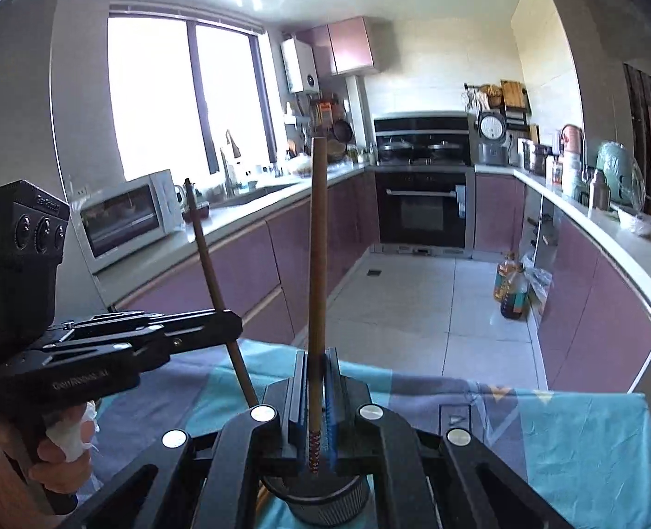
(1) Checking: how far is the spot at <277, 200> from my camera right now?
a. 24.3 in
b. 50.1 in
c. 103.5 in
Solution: b
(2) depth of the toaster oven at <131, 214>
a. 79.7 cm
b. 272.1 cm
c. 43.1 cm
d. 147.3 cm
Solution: a
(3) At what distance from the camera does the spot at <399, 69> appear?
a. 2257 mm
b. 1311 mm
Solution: a
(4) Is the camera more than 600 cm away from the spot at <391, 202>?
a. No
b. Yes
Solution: a
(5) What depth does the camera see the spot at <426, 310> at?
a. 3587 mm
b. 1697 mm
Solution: b
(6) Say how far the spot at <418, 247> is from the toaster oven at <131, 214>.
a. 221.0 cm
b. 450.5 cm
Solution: a
